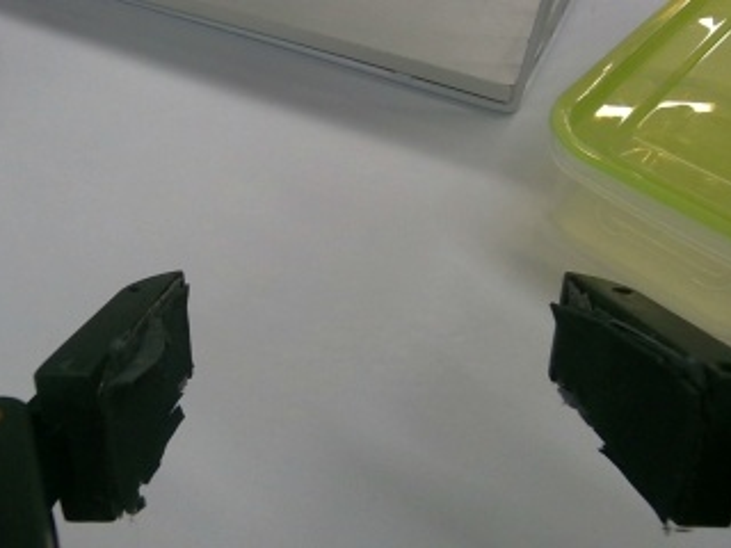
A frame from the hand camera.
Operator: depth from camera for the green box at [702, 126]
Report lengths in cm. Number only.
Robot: 23.6
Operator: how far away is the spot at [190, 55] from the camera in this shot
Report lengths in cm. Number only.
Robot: 27.5
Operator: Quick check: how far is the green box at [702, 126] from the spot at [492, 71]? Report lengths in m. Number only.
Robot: 0.097
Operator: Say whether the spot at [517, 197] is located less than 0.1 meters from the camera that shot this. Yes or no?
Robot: no
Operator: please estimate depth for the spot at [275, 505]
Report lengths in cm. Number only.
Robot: 14.9
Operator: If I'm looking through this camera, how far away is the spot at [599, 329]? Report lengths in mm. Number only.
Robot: 85
